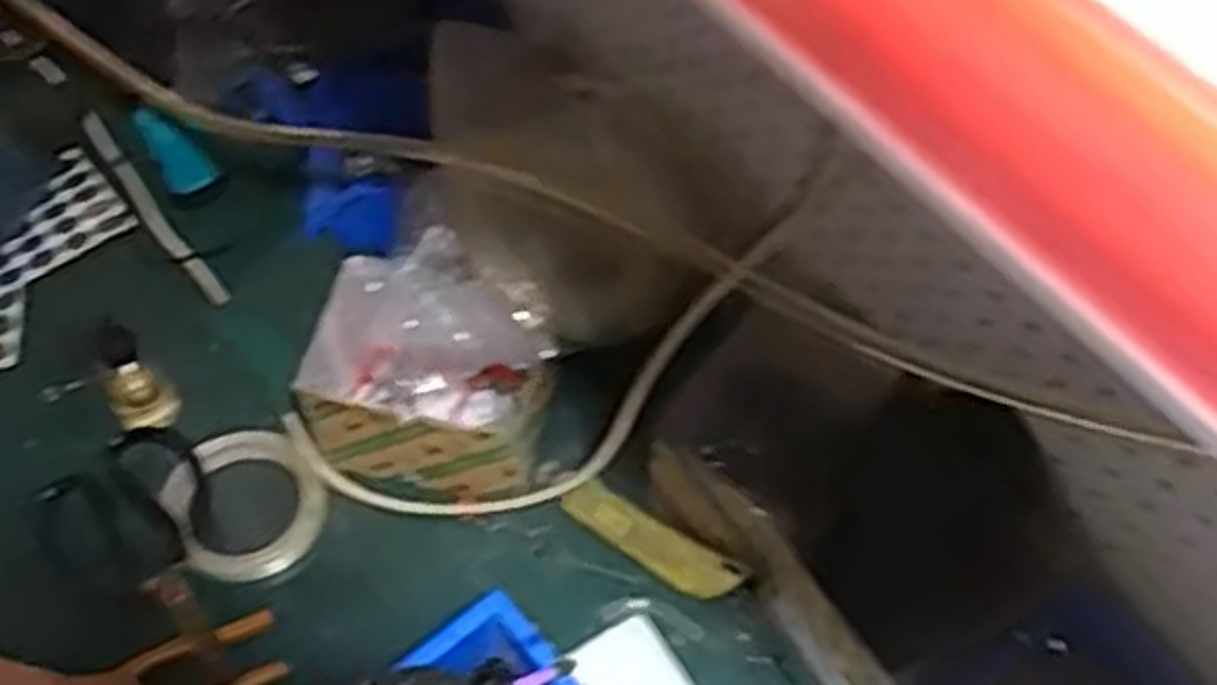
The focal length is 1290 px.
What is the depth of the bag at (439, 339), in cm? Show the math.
Endpoints: (339, 271), (553, 355)
Actual size: about 14.3 cm
Size in the image = sqrt((553 - 339)^2 + (355 - 271)^2) = 230 px
Depth = focal length * actual size / size in the image = 1290 * 14.3 / 230 = 80.2 cm
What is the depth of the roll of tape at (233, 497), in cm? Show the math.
Endpoints: (157, 501), (328, 501)
Actual size: about 10.9 cm
Size in the image = 328 - 157 = 171 px
Depth = focal length * actual size / size in the image = 1290 * 10.9 / 171 = 82.2 cm
